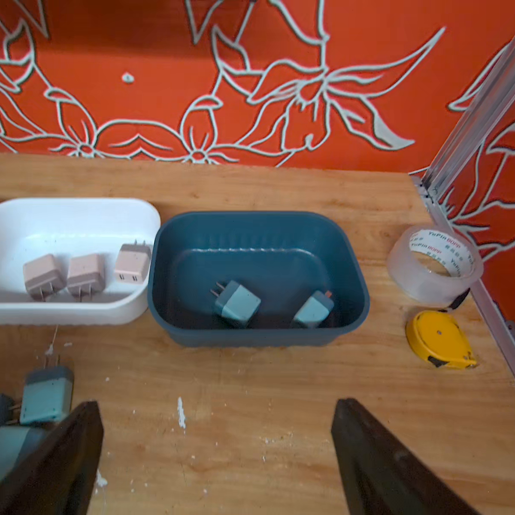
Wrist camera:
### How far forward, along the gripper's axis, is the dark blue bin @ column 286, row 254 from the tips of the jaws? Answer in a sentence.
Looking down the gripper's axis, the fingertips are behind the dark blue bin @ column 286, row 254 by 12.7 inches.

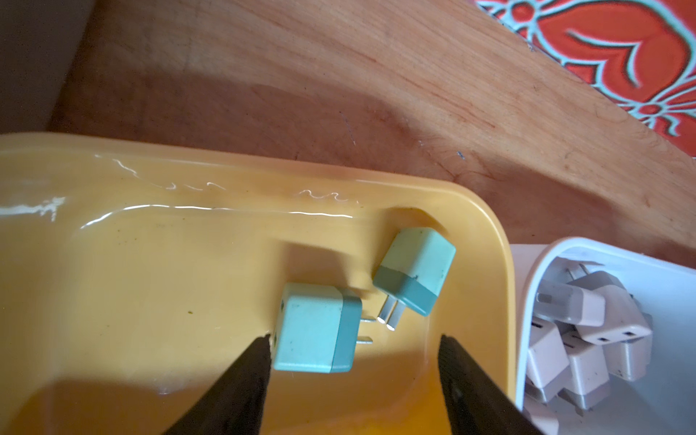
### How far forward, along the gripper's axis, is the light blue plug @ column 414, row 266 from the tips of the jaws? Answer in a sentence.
Looking down the gripper's axis, the fingertips are behind the light blue plug @ column 414, row 266 by 2.0 inches.

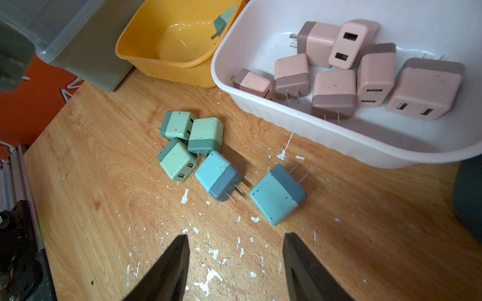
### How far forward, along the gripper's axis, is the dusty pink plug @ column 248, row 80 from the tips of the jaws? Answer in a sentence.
Looking down the gripper's axis, the fingertips are behind the dusty pink plug @ column 248, row 80 by 6.2 inches.

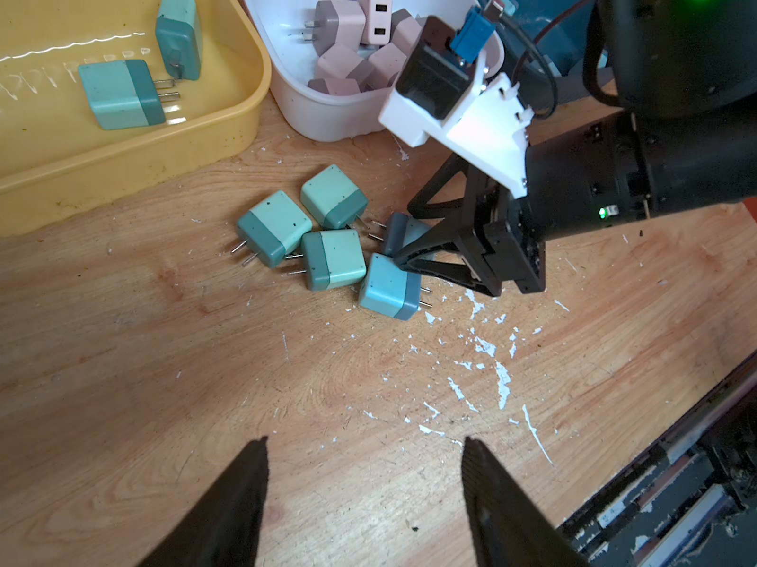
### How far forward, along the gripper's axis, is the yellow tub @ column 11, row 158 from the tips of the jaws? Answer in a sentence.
Looking down the gripper's axis, the fingertips are behind the yellow tub @ column 11, row 158 by 7.0 inches.

